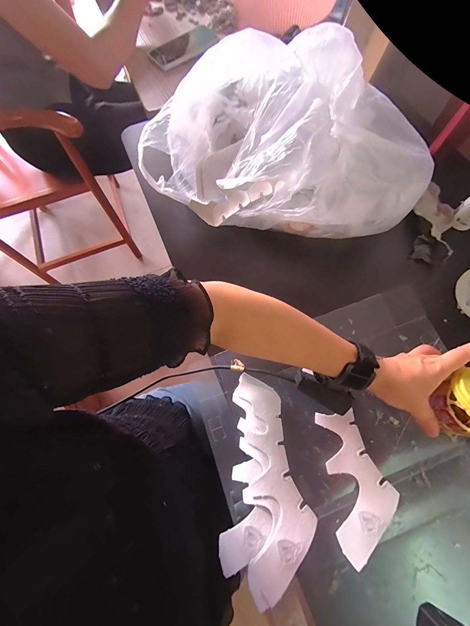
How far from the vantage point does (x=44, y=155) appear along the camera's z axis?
2.674 feet

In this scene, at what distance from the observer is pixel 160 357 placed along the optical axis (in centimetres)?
21.5

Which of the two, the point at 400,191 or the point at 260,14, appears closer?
the point at 400,191

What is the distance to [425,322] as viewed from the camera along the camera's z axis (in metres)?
0.39

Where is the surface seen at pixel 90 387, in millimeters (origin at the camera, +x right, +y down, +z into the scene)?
(-100, 52, 183)

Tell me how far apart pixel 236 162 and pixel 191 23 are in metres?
0.64

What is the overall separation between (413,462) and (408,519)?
63mm

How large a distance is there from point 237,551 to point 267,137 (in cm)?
50.8

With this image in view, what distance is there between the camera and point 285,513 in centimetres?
30.7

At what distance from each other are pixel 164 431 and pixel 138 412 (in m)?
0.08

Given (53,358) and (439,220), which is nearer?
(53,358)

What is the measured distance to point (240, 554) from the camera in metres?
0.30

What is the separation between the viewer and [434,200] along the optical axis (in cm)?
46.3

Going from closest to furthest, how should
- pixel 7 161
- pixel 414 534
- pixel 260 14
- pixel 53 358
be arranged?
pixel 53 358 < pixel 414 534 < pixel 260 14 < pixel 7 161

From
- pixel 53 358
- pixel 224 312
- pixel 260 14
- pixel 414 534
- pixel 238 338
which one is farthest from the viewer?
pixel 260 14

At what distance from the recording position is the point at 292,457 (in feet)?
1.11

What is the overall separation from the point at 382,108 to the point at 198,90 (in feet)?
0.92

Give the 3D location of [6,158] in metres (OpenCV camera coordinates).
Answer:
(-0.827, -0.558, 0.957)

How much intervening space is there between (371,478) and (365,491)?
0.02 metres

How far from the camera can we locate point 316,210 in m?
0.34

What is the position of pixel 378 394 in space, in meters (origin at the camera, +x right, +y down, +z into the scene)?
(0.160, 0.091, 0.295)

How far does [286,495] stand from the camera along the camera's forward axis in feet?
1.04

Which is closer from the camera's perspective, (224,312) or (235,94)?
(224,312)
